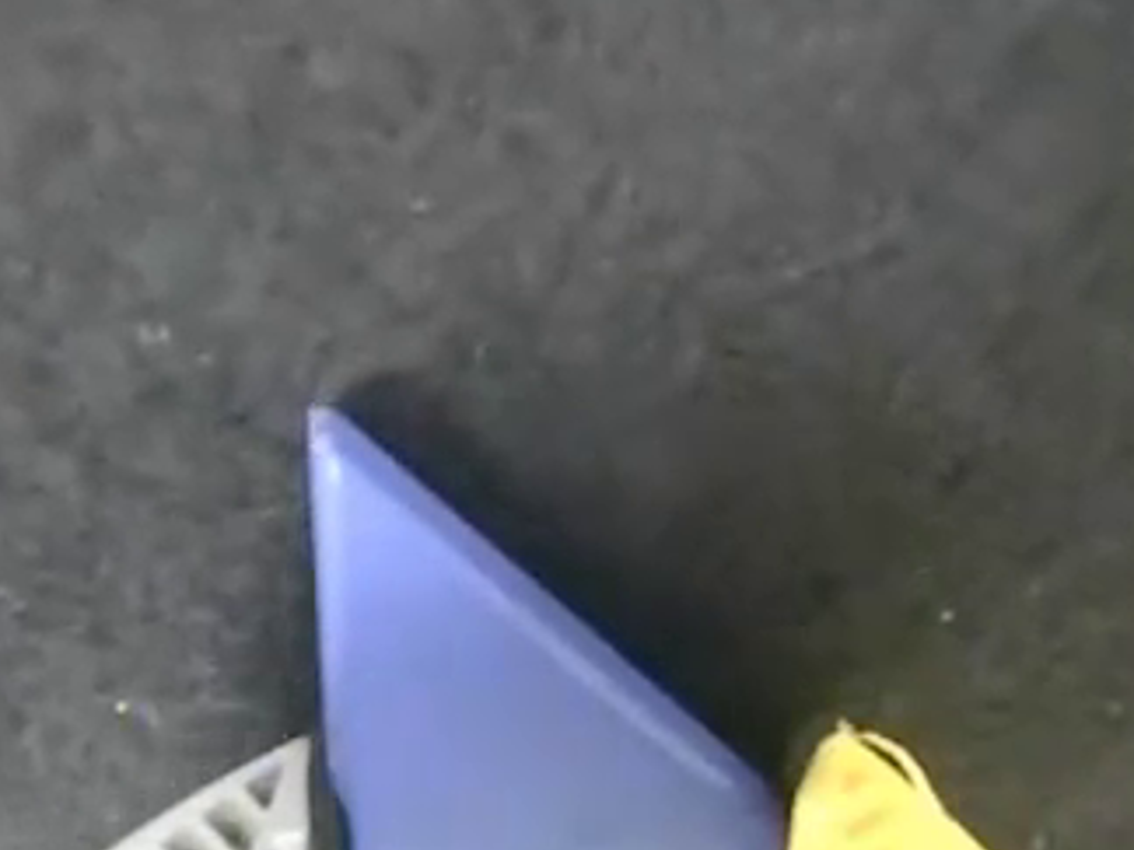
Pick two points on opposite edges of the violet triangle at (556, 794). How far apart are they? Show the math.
True size ≈ 3.0 cm
Endpoints: (338, 806), (761, 783)
Apparent size = √((761 - 338)² + (806 - 783)²) = 424 px
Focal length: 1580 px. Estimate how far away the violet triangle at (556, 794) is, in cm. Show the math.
Distance from the camera = focal length × true size / apparent size = 1580 × 3.0 / 424 = 11.2 cm
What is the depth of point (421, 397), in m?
0.105
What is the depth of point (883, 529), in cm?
11.0
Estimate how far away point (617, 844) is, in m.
0.113
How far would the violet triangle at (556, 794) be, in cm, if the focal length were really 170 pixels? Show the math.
Distance from the camera = focal length × true size / apparent size = 170 × 3.0 / 424 = 1.2 cm
